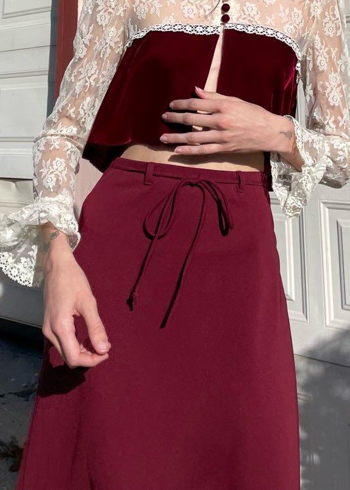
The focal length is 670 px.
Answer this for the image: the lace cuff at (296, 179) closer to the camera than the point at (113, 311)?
No
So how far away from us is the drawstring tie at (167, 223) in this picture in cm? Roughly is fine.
107
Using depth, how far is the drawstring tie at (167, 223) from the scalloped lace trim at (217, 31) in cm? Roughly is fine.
34
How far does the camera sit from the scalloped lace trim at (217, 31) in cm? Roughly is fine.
113
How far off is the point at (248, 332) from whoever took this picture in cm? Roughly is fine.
103
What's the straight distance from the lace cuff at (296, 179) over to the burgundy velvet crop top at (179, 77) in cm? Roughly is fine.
28
